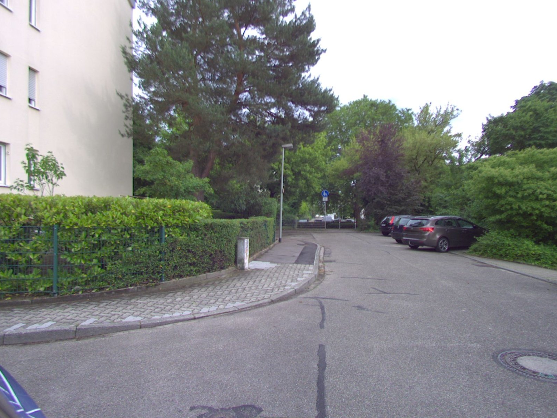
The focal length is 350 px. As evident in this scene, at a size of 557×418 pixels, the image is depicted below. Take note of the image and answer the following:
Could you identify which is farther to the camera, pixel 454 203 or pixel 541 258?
pixel 454 203

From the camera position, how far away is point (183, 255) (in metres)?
6.84

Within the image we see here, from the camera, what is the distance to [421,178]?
30.9m

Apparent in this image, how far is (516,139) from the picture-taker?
92.1ft

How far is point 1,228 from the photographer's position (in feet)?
18.3

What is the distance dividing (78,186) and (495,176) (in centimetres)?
1660

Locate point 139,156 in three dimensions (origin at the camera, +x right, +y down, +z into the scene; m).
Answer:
(-13.33, -4.87, 33.31)

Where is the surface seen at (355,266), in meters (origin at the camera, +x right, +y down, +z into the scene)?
(2.38, 1.71, 10.66)

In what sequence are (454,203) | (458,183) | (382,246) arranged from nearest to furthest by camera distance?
1. (382,246)
2. (454,203)
3. (458,183)

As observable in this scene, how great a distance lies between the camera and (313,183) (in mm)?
26971

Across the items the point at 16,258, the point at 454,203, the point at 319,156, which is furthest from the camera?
the point at 319,156

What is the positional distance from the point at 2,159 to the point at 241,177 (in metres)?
8.90

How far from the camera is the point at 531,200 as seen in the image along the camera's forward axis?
12483mm

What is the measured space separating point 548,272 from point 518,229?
3.80 meters

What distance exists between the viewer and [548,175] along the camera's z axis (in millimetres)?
12620

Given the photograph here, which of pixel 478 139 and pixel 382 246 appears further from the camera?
pixel 478 139

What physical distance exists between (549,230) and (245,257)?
12.1 metres

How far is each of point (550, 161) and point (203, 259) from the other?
14.2 meters

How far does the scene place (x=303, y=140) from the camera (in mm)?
18503

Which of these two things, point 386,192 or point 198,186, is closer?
point 198,186

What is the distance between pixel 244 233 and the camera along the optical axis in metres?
9.56

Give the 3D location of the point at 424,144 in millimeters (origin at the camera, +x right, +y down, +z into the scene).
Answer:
(13134, -5613, 31102)

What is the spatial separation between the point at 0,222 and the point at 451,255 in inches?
553
